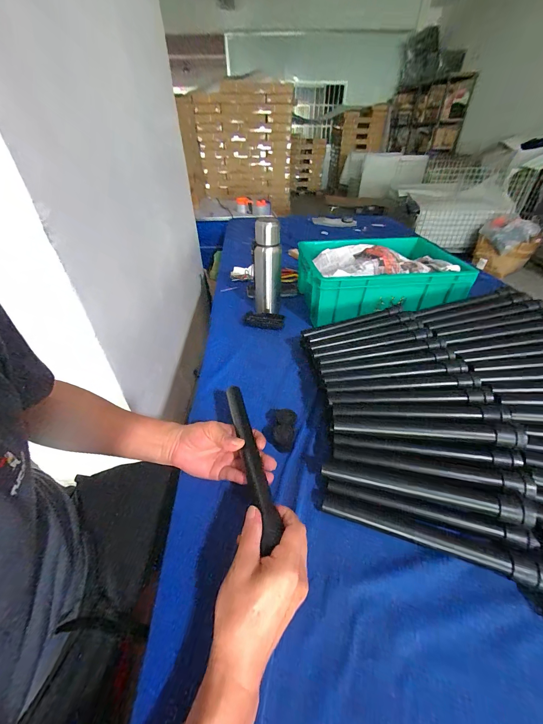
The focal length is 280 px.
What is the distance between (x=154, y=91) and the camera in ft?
3.027

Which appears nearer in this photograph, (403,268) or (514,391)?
(514,391)

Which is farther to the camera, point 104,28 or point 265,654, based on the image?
point 104,28

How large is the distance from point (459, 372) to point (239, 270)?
77.3 centimetres

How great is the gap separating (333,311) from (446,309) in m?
0.254

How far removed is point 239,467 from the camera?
1.302ft

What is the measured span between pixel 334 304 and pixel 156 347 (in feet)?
2.743

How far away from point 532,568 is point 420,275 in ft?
1.849

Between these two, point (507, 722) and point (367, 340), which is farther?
point (367, 340)

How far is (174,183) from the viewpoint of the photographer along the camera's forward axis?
1252 mm

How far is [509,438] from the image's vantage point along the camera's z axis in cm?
37.2

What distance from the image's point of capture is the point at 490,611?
297mm

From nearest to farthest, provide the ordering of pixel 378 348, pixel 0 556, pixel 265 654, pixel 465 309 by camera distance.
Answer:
pixel 0 556 < pixel 265 654 < pixel 378 348 < pixel 465 309

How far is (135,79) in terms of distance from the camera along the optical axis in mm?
900

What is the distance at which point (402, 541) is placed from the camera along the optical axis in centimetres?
34.3

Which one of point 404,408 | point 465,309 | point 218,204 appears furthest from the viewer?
point 218,204

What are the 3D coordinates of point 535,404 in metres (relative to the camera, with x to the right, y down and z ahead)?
(0.391, 0.063, 0.414)

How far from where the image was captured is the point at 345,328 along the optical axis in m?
0.615

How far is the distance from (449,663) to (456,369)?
0.382m

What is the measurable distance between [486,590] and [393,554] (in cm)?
9.7

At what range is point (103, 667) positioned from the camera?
331 mm

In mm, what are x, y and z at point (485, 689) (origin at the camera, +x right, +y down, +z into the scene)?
(196, 300, 256)

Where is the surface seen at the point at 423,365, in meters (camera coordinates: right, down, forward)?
(0.273, 0.007, 0.503)
